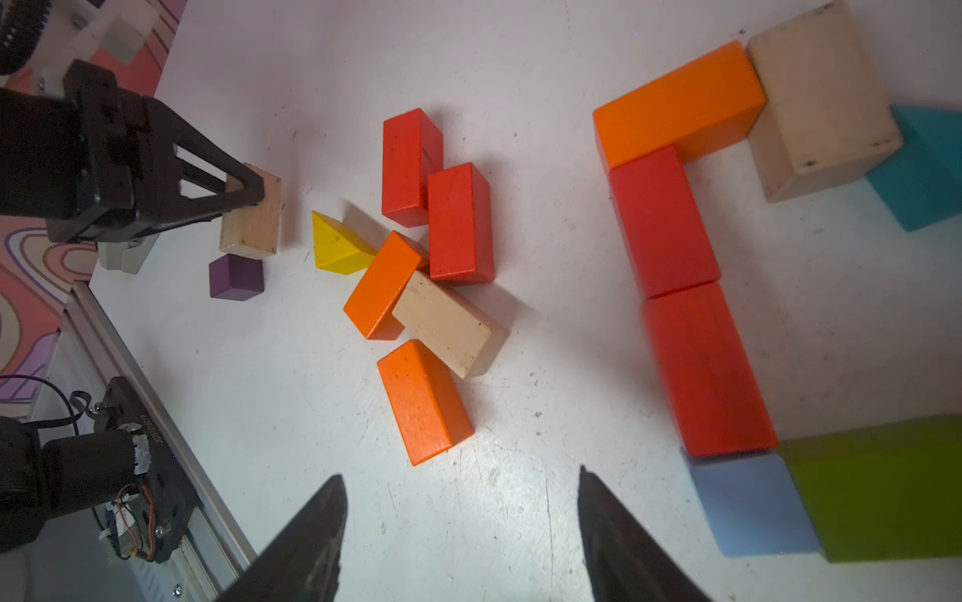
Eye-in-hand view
Seen from the hand camera, aiming at the long orange brick located at 696,109 calls for a shift up.
Measured against the claw, the long orange brick located at 696,109 lies right.
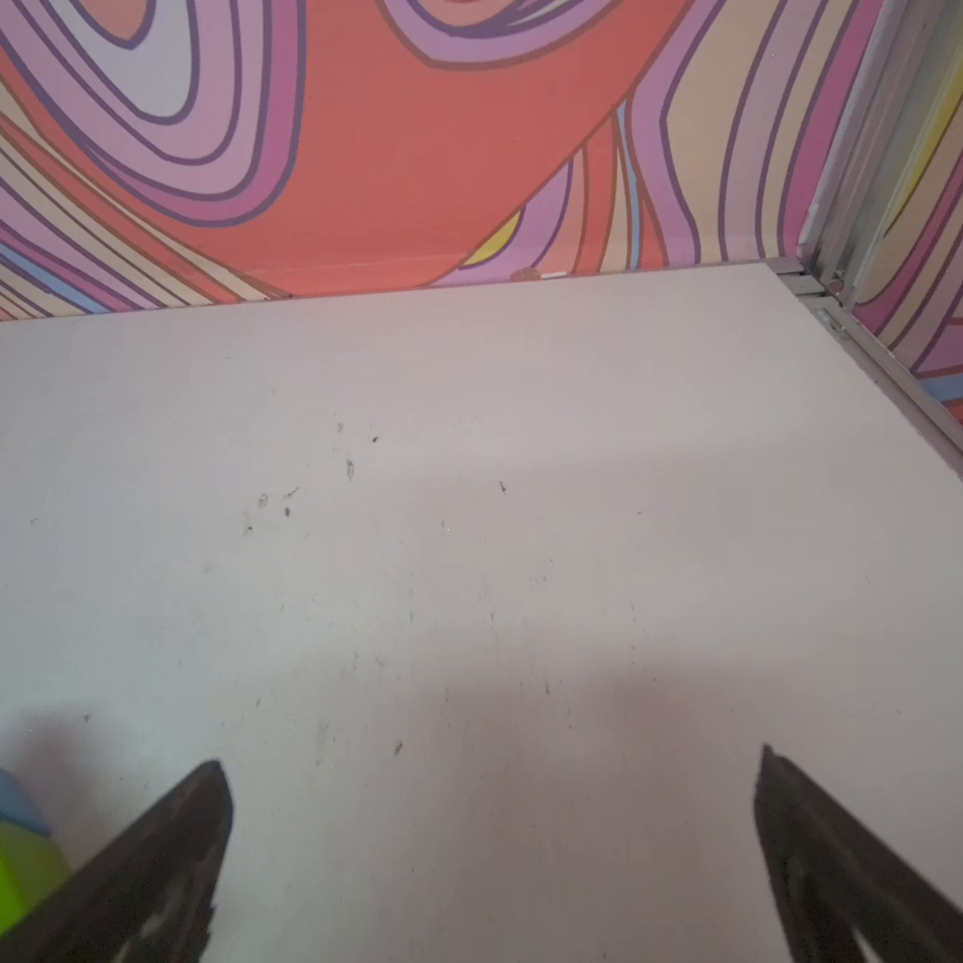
Seen from the hand camera, aiming at the green brick located at 2,867 calls for a shift down.
Measured against the claw, the green brick located at 2,867 lies left.
